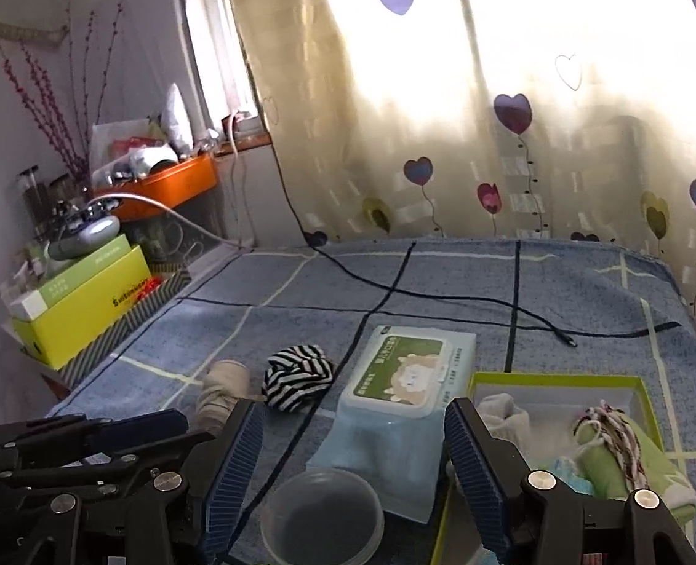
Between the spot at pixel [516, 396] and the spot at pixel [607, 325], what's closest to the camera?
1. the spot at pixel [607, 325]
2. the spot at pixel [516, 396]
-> 2
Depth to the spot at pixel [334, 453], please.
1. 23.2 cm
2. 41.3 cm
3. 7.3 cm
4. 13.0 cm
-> 1
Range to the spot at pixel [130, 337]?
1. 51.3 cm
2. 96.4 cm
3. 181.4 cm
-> 1
